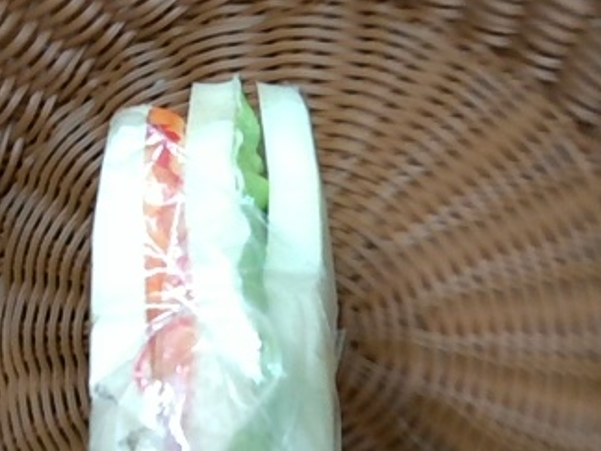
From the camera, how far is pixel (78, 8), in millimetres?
225 mm
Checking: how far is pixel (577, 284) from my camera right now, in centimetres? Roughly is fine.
22 cm
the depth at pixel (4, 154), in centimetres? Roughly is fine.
24 cm
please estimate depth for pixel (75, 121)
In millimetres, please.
243 mm
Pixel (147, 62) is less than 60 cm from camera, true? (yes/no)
yes
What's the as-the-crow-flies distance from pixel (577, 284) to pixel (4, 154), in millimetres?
191 mm
